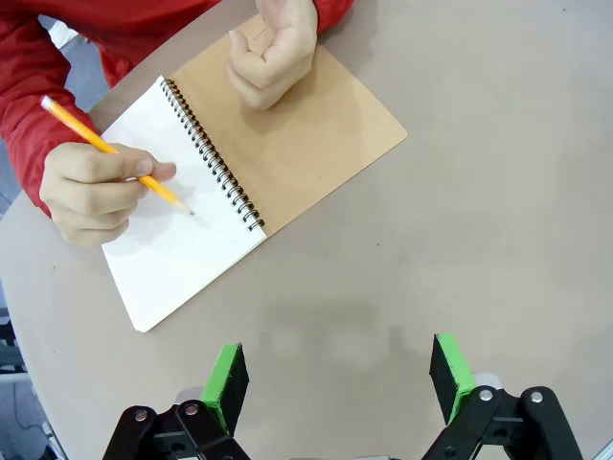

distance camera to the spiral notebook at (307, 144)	273 millimeters
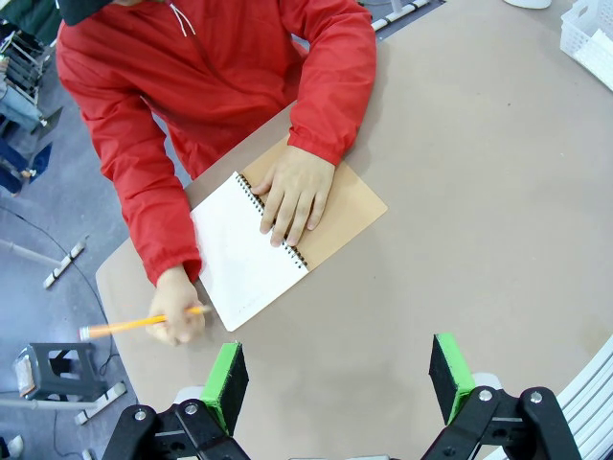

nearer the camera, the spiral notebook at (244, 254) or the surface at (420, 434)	the surface at (420, 434)
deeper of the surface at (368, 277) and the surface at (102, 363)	the surface at (102, 363)
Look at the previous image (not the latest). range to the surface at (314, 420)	237 millimeters
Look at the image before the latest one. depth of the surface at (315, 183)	267 millimeters
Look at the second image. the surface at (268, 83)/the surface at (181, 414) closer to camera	the surface at (181, 414)
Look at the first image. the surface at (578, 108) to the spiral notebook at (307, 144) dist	250 millimeters
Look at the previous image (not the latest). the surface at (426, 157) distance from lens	251 millimeters
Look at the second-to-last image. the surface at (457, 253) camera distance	235 millimeters
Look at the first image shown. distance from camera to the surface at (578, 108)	226 millimeters
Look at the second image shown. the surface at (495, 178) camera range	422 millimeters
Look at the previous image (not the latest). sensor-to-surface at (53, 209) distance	209 millimeters
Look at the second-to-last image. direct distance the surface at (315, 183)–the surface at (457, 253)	120 millimeters
